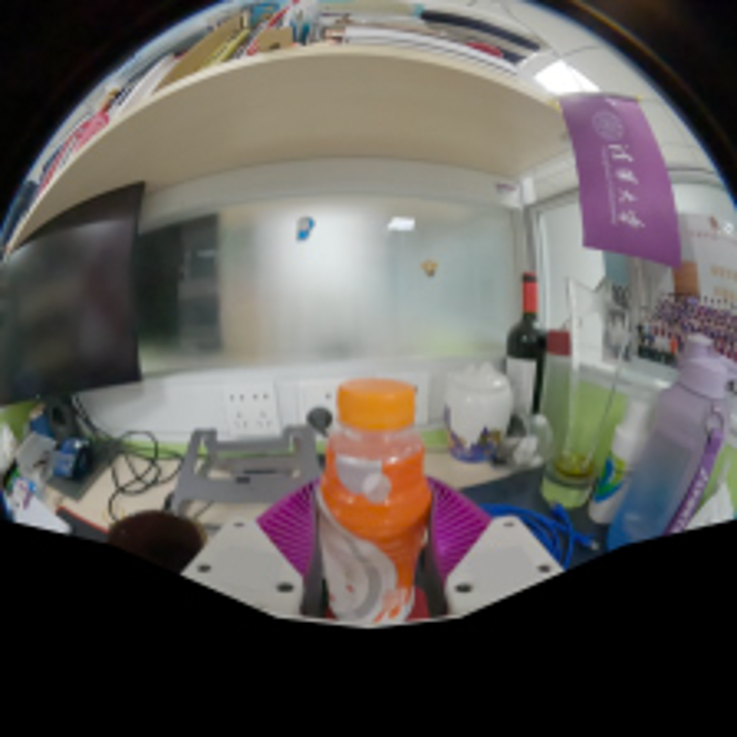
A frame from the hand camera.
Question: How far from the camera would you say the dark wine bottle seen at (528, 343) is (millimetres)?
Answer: ~381 mm

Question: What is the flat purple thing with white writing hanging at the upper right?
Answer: It is a purple pennant or banner with white Chinese characters on it.

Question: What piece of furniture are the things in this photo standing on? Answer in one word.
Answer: Desk

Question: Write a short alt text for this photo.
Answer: A gripper with purple fingers holds a bottle of orange drink at a cluttered workspace.

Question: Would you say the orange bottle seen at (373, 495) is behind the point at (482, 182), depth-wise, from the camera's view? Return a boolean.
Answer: false

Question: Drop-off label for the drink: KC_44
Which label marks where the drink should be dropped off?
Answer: The drink should be dropped off at KC_44.

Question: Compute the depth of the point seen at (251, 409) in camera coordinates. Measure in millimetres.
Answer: ~399 mm

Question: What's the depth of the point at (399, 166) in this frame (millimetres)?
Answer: ~367 mm

